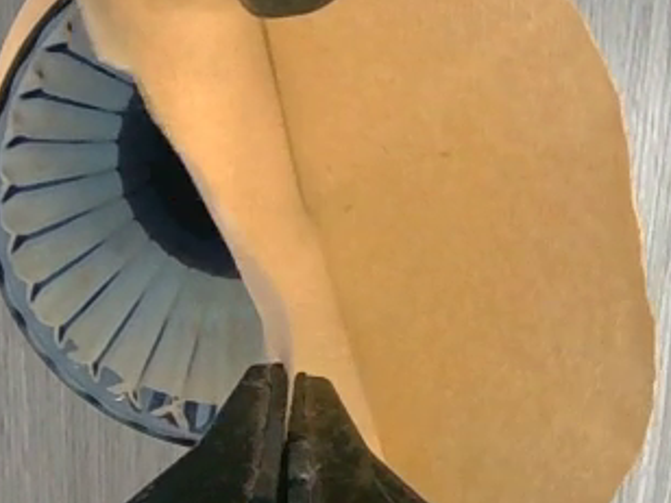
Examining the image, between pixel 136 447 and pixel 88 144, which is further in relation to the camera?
pixel 136 447

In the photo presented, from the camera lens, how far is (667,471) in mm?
343

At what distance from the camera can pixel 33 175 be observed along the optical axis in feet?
0.54

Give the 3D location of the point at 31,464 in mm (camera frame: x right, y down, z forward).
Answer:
(-108, 76, 329)

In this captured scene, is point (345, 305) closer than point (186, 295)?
Yes

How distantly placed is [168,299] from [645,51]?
7.87 inches

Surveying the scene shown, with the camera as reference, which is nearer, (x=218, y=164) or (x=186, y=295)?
(x=218, y=164)

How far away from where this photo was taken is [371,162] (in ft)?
0.49

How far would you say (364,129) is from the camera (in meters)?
0.15

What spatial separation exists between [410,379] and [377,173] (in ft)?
0.11

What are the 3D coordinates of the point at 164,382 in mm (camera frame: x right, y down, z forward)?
(-33, 25, 178)

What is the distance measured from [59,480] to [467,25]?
24.8cm

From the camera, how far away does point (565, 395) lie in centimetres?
14.6

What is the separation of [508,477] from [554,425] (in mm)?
11

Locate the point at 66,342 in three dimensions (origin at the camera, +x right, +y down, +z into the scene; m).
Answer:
(-0.048, 0.016, 0.167)

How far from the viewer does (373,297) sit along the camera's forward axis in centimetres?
15.1

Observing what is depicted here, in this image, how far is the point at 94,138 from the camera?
7.11 inches

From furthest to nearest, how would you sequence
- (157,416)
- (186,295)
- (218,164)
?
(186,295), (157,416), (218,164)

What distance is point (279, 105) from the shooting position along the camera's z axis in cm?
14.6

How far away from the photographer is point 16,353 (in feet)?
1.05

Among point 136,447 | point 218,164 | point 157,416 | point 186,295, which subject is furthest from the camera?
point 136,447

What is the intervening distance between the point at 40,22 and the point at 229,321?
72 millimetres

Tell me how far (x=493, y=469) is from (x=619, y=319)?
30mm
